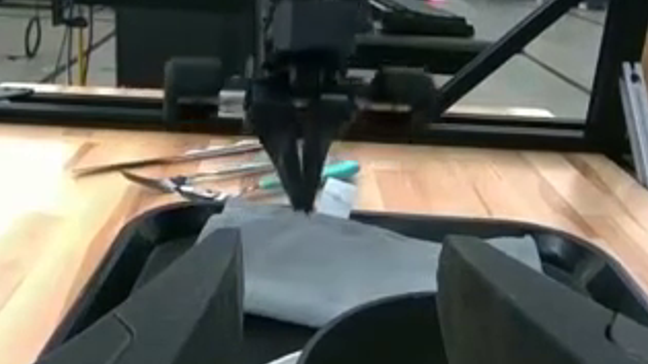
<question>I'd like to know which is nearer the camera: point <25, 122> or point <544, 235>.</question>
<answer>It's point <544, 235>.</answer>
<question>In three-dimensional space, how far apart are point <461, 33> and point <544, 235>? Round it.</question>
<answer>It's about 0.62 meters.</answer>
<question>Camera distance of point <461, 62>? Round it.</question>
<answer>Its depth is about 1.05 meters.</answer>
